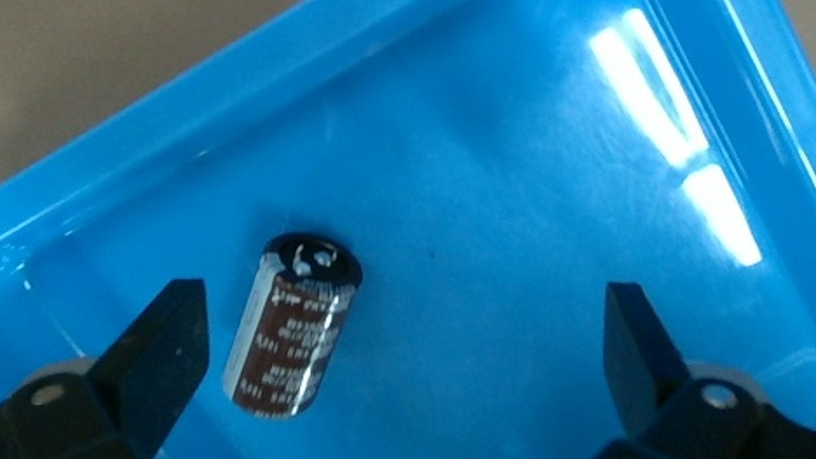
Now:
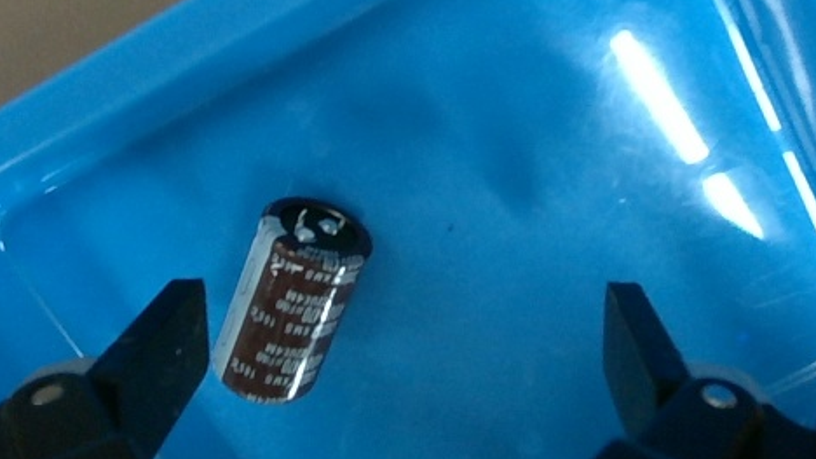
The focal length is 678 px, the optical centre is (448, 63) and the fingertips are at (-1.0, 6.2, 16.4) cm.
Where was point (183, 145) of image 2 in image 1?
[190, 188]
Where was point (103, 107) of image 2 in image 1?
[121, 162]
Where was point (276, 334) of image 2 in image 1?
[279, 357]
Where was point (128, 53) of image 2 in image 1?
[142, 116]
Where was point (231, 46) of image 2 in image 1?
[232, 107]
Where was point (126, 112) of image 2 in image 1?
[140, 167]
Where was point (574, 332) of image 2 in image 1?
[550, 343]
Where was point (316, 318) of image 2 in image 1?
[314, 342]
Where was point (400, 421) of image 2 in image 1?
[393, 428]
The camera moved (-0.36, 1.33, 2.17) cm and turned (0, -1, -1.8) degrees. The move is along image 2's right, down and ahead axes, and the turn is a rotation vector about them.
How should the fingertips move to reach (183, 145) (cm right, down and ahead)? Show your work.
Match in image 1: (190, 188)
Lens distortion: small
Corrected for the turn = (190, 188) rotated by (0, 1, 1.8) degrees = (200, 179)
Shift in y = 179 - 145 = 34 px
Pixels from centre = 179 - 63 = 116 px
Depth = (focal length × move down - pixels from centre × move ahead) / shift = (678 × 1.33 - 116 × 2.17) / 34 = (901.74 - 251.72) / 34 = 650.02 / 34 = 19.1 cm
Right of the camera = (x - centre x) × depth / focal length = (183 - 448) × 19.1 / 678 = -7.5 cm
Down from the camera = (y - centre y) × depth / focal length = (145 - 63) × 19.1 / 678 = 2.3 cm
From the fingertips = (right, down, depth) - fingertips = (-7.5, 2.3, 19.1) - (-1.0, 6.2, 16.4) = (-6.5, -3.9, 2.7) cm
If I closed now, would that point be between the fingertips? no
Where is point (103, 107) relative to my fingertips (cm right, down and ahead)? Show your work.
Match in image 1: (121, 162)
Lens distortion: small
Corrected for the turn = (121, 162) rotated by (0, 1, 1.8) degrees = (133, 151)
Shift in y = 151 - 107 = 44 px
Pixels from centre = 151 - 63 = 88 px
Depth = (focal length × move down - pixels from centre × move ahead) / shift = (678 × 1.33 - 88 × 2.17) / 44 = (901.74 - 190.96) / 44 = 710.78 / 44 = 16.2 cm
Right of the camera = (x - centre x) × depth / focal length = (103 - 448) × 16.2 / 678 = -8.2 cm
Down from the camera = (y - centre y) × depth / focal length = (107 - 63) × 16.2 / 678 = 1.1 cm
From the fingertips = (right, down, depth) - fingertips = (-8.2, 1.1, 16.2) - (-1.0, 6.2, 16.4) = (-7.2, -5.1, -0.2) cm
If I closed now, would that point be between the fingertips? no
